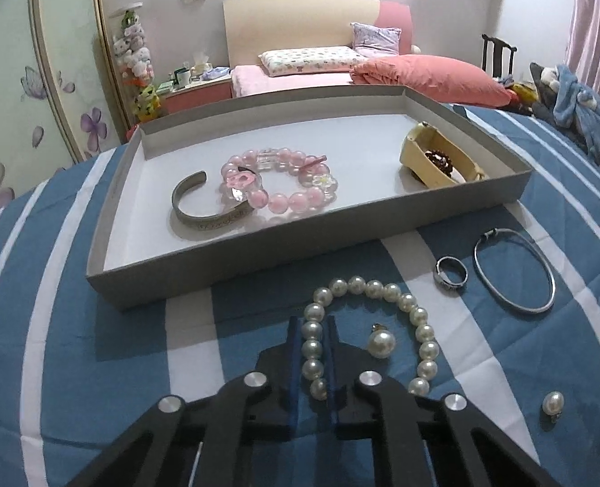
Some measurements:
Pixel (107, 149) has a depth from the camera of 140 cm.
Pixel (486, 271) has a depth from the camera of 14 cm.
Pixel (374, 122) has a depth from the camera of 28 cm.
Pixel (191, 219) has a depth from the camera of 17 cm.
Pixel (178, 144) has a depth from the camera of 26 cm.
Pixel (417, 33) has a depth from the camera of 175 cm.
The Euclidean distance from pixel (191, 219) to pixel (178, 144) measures 14 cm.
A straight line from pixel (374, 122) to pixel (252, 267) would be 23 cm long.
